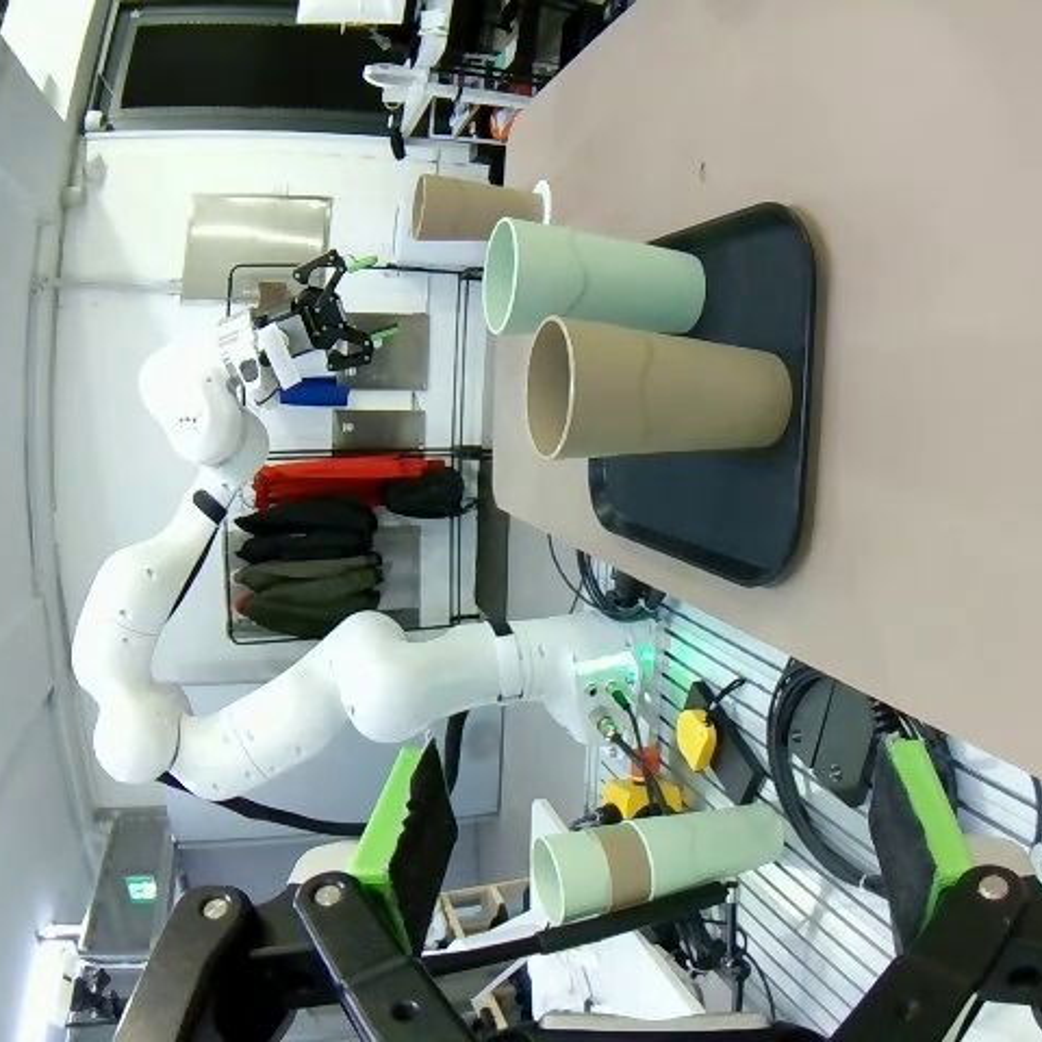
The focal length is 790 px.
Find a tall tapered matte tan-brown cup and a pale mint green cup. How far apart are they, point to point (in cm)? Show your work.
Tall tapered matte tan-brown cup: at (608, 389), depth ~ 43.3 cm
Pale mint green cup: at (545, 270), depth ~ 51.8 cm
Difference across the image ~ 11.2 cm
Depth difference = 51.8 - 43.3 = 8.5 cm
Straight-line distance = sqrt(difference across the image**2 + depth difference**2) = sqrt(11.2**2 + 8.5**2) = 14.1 cm
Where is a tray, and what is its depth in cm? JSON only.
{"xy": [726, 511], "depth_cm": 58.0}
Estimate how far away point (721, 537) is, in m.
0.589
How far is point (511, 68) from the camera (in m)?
2.738
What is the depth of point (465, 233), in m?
0.905
